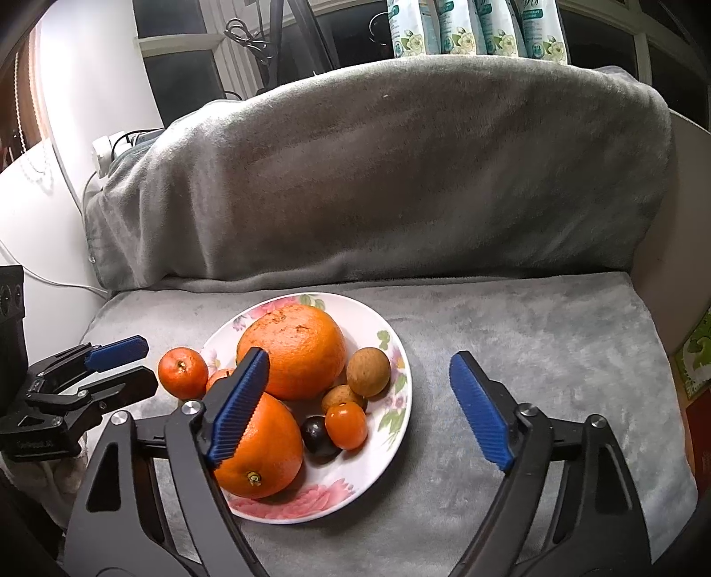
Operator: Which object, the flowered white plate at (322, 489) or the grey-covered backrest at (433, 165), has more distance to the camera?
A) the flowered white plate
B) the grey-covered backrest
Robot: B)
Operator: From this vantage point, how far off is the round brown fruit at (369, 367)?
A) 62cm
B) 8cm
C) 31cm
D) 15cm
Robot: D)
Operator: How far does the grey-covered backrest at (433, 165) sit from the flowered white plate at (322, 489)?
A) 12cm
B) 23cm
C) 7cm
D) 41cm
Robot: B)
